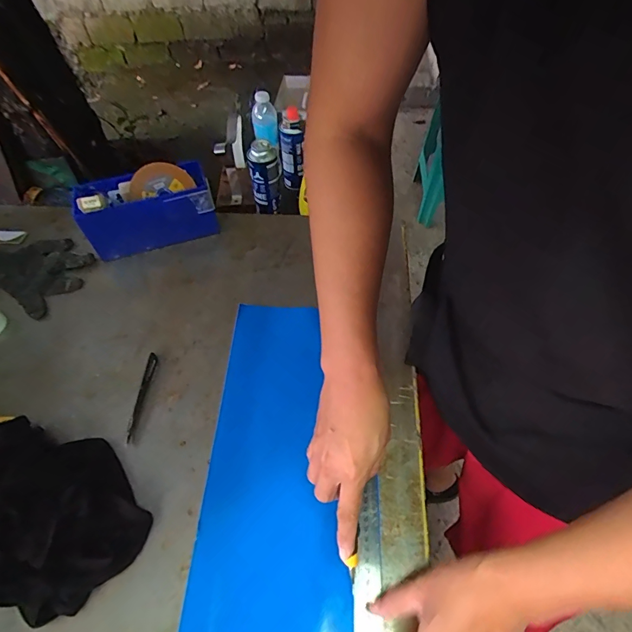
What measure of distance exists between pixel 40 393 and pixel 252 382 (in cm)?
28.3

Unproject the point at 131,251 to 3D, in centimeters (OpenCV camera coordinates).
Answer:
(-31.4, -11.0, 69.4)

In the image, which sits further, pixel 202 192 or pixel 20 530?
pixel 202 192

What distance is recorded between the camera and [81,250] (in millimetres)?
699

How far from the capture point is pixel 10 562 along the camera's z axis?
0.402m

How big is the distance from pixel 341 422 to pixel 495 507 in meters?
0.276

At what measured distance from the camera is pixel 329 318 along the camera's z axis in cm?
39.6

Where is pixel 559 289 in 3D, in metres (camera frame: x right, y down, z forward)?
(0.181, -0.020, 0.302)

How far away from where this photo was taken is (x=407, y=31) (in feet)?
0.929

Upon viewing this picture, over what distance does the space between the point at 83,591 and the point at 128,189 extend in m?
0.539

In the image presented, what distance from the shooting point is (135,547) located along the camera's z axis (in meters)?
0.449

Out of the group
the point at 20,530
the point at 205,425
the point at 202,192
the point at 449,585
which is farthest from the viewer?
the point at 202,192

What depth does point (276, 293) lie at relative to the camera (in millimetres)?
673

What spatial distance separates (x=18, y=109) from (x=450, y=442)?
1.739 metres

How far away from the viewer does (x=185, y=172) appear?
667 mm

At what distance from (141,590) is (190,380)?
24.2 centimetres

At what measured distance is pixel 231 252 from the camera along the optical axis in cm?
70.7

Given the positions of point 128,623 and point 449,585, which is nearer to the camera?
point 449,585

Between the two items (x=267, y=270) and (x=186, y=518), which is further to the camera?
(x=267, y=270)

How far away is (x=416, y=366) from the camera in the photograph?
573 millimetres

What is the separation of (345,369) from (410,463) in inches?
7.32

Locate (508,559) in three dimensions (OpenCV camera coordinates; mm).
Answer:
(153, 194, 325)

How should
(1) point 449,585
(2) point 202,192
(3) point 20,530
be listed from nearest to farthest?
(1) point 449,585 → (3) point 20,530 → (2) point 202,192
